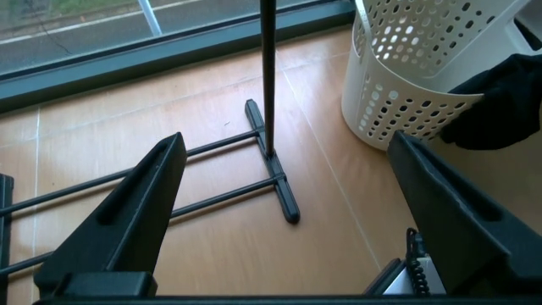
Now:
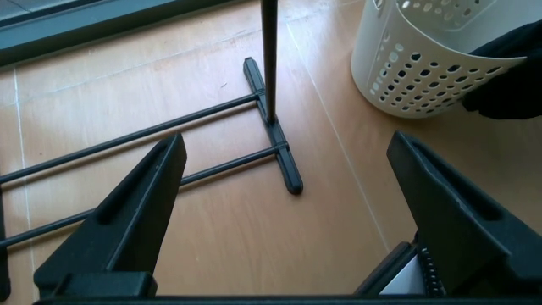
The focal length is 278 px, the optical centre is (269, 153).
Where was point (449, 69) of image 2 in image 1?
[422, 104]
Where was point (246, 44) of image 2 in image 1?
[247, 88]
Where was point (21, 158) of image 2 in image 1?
[34, 187]
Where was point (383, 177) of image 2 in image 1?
[375, 207]
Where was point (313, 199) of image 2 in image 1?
[310, 228]
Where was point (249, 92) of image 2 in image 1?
[250, 129]
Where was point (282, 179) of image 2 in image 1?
[280, 208]
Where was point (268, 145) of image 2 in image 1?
[267, 176]
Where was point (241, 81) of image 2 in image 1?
[243, 120]
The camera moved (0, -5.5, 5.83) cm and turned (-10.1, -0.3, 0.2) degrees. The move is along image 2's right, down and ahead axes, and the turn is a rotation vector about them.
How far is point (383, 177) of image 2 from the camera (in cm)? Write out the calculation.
In image 1: (375, 207)
Lens distortion: small
With the camera's turn undone = (375, 207) rotated by (10.1, 0.3, -0.2) degrees = (375, 157)
Shift in y = 157 - 177 = -20 px
Pixels from centre = 157 - 153 = 4 px
Depth = (focal length * move down - pixels from centre * move ahead) / shift = (278 * (-5.5) - 4 * 5.83) / (-20) = (-1529 - 23.32) / (-20) = -1552.32 / (-20) = 77.6 cm
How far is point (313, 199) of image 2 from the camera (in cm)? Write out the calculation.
In image 1: (310, 228)
Lens distortion: small
With the camera's turn undone = (310, 228) rotated by (10.1, 0.3, -0.2) degrees = (310, 177)
Shift in y = 177 - 199 = -22 px
Pixels from centre = 177 - 153 = 24 px
Depth = (focal length * move down - pixels from centre * move ahead) / shift = (278 * (-5.5) - 24 * 5.83) / (-22) = (-1529 - 139.92) / (-22) = -1668.92 / (-22) = 75.9 cm
